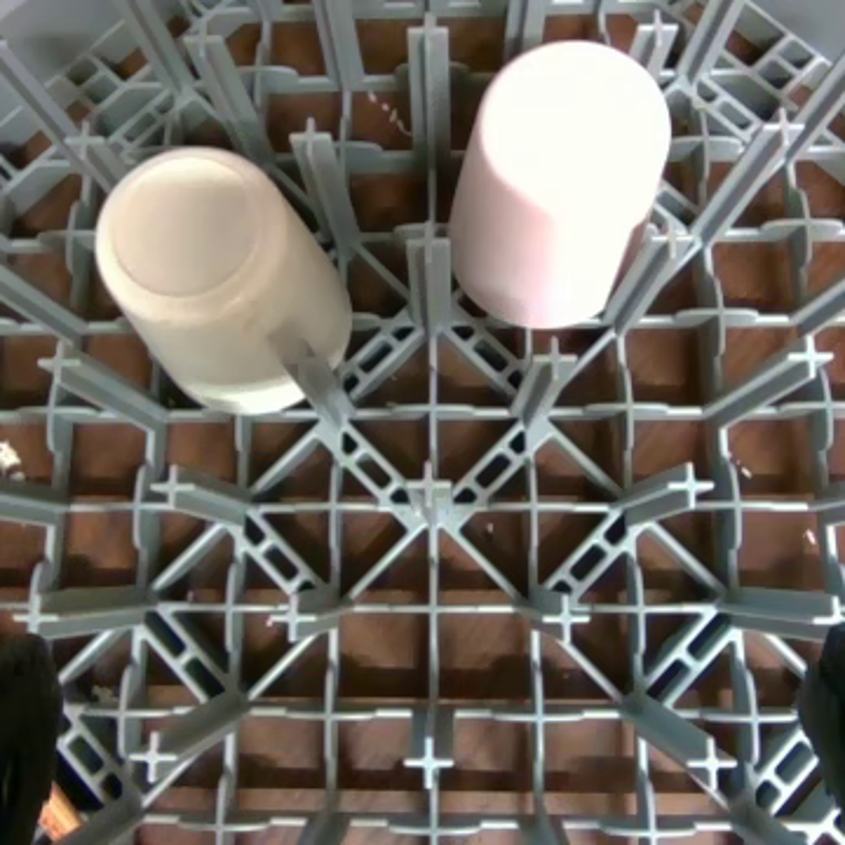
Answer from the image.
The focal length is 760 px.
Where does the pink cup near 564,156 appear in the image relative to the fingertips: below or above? above
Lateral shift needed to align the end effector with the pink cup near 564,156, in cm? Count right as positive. 4.2
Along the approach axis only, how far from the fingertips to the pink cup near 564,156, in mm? 166
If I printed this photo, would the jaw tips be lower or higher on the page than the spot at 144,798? higher
